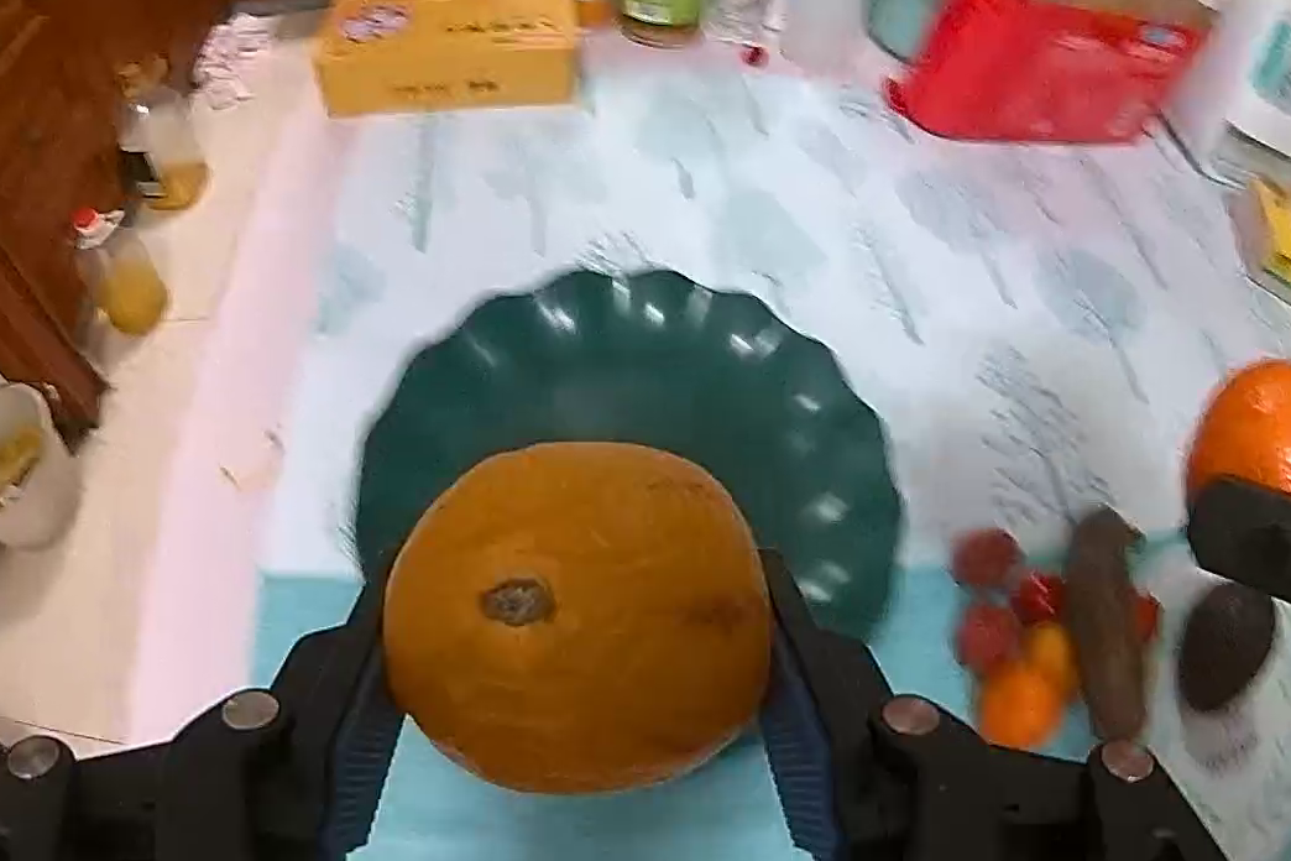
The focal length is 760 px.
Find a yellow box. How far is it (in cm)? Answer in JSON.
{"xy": [449, 48], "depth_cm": 46.8}
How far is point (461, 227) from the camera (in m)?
0.44
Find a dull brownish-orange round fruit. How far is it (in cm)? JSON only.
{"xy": [574, 614], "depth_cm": 8.5}
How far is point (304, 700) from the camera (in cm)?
8.0
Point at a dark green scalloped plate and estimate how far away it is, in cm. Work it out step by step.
Position in the image: (637, 366)
Endpoints: (375, 412), (893, 468)
Apparent span = √((893 - 375)² + (468 - 412)²) = 521 px
Real span ≈ 23.8 cm
Depth = focal length · real span / apparent span = 760 · 23.8 / 521 = 34.7 cm
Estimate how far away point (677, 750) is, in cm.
8.6
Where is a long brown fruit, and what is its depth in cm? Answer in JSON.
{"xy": [1109, 627], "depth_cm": 24.6}
